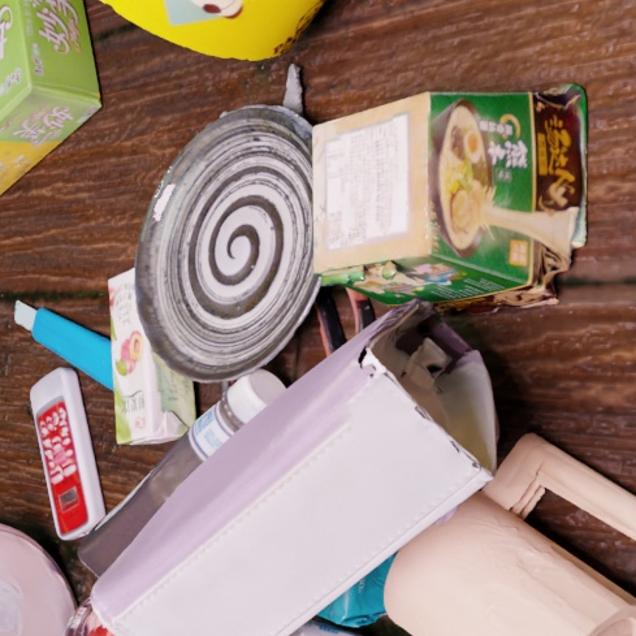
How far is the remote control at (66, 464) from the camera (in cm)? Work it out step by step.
Edge pixels: (51, 370), (84, 536)
Physical size across the line of sight: about 13.6 cm
Size in pixels = sqrt((84 - 51)^2 + (536 - 370)^2) = 169 px
Focal length: about 1190 px
Depth = focal length * physical size / size in pixels = 1190 * 13.6 / 169 = 95.8 cm
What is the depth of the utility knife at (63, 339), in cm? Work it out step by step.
Edge pixels: (15, 303), (112, 367)
Physical size across the line of sight: about 9.3 cm
Size in pixels = sqrt((112 - 15)^2 + (367 - 303)^2) = 116 px
Depth = focal length * physical size / size in pixels = 1190 * 9.3 / 116 = 95.4 cm
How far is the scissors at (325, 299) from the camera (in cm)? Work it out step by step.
Edge pixels: (294, 63), (225, 389)
Physical size across the line of sight: about 21.5 cm
Size in pixels = sqrt((294 - 225)^2 + (389 - 63)^2) = 333 px
Depth = focal length * physical size / size in pixels = 1190 * 21.5 / 333 = 76.8 cm
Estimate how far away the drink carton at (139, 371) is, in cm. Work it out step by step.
Edge pixels: (132, 269), (142, 445)
Physical size across the line of sight: about 12.6 cm
Size in pixels = sqrt((142 - 132)^2 + (445 - 269)^2) = 176 px
Depth = focal length * physical size / size in pixels = 1190 * 12.6 / 176 = 85.2 cm
